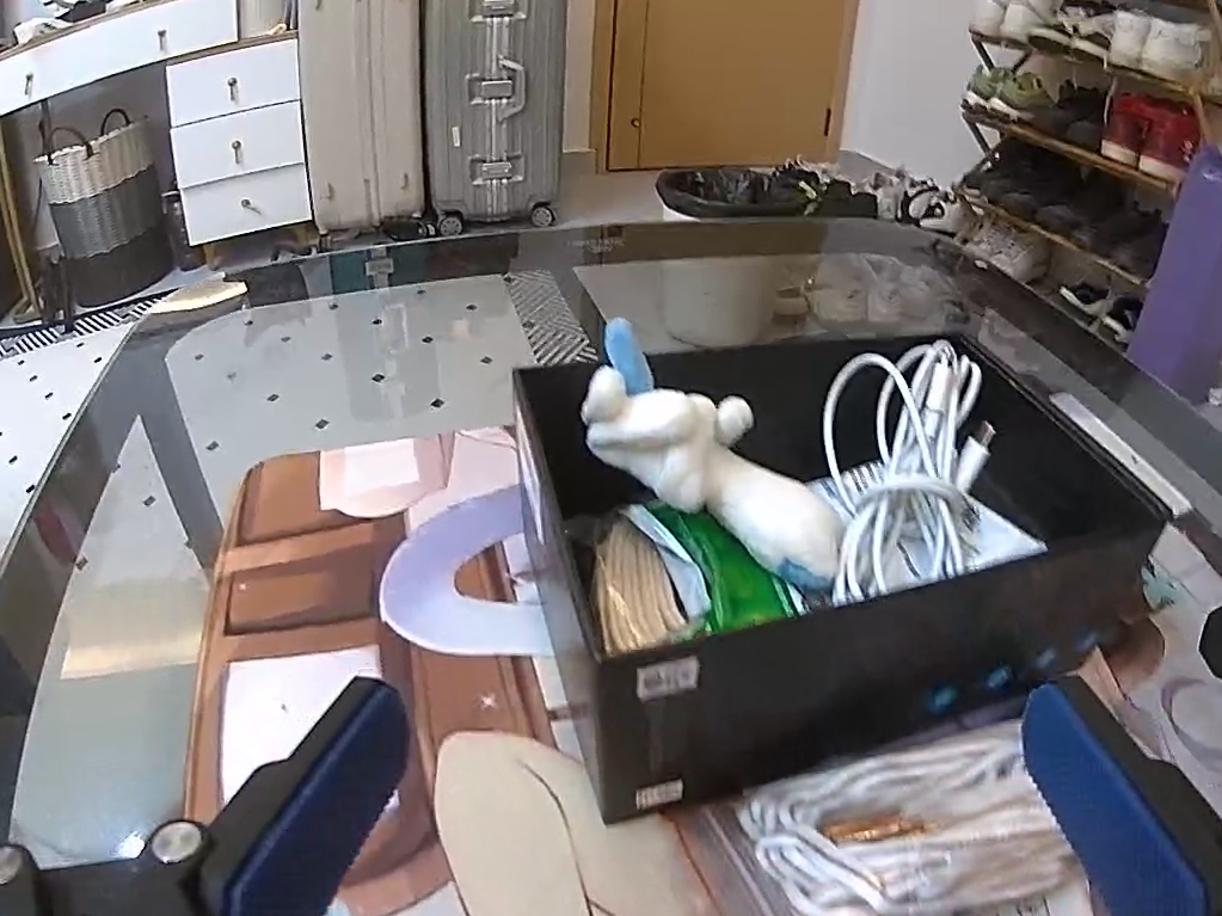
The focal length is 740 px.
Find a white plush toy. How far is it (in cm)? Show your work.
Location: (665, 437)
Edges: (592, 377), (840, 540)
Apparent span = sqrt((840 - 592)^2 + (540 - 377)^2) = 297 px
Physical span ≈ 8.7 cm
Distance from the camera = focal length * physical span / apparent span = 740 * 8.7 / 297 = 21.7 cm
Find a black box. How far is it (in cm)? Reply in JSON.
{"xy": [706, 718], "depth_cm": 16.1}
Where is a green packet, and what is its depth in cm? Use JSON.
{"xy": [725, 594], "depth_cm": 20.2}
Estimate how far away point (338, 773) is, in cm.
8.1
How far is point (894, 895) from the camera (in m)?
0.13
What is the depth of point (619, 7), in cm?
194.5
